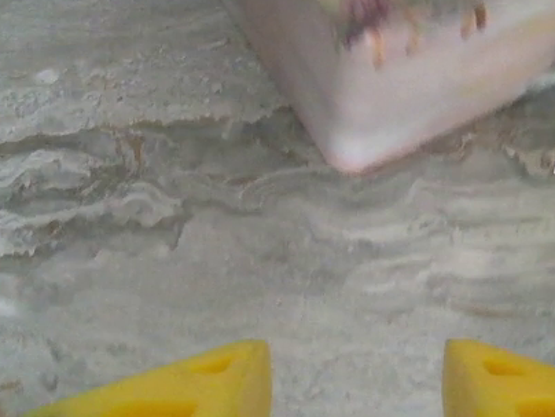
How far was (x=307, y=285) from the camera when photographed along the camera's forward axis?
220 millimetres

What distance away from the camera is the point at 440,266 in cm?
22.2

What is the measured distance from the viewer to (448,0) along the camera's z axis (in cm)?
17.7

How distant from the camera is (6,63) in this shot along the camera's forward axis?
11.05 inches

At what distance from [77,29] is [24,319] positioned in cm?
15.4

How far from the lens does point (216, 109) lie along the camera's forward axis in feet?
0.865

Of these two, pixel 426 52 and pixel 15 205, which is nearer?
pixel 426 52

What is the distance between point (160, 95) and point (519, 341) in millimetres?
197

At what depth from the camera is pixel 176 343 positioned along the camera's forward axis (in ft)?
0.695

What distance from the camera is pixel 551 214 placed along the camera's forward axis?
23.1 centimetres

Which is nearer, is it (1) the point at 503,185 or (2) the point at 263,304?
(2) the point at 263,304

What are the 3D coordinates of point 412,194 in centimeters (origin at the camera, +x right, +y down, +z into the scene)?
(6.1, -0.6, 23.8)

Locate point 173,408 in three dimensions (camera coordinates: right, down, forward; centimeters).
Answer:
(-1.4, 2.7, 7.6)

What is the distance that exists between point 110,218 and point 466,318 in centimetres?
15.3

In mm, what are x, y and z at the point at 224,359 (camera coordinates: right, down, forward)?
(-8, 23, 86)

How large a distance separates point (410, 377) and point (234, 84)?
0.525ft

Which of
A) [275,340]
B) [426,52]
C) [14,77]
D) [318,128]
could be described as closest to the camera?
[426,52]

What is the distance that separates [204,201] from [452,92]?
116 millimetres

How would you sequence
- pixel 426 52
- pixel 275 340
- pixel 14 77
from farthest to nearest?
pixel 14 77 > pixel 275 340 > pixel 426 52

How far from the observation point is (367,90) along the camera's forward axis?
189 millimetres

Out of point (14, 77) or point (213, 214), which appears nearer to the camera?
point (213, 214)

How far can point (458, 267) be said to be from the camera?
221 mm

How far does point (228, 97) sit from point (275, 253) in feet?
0.285
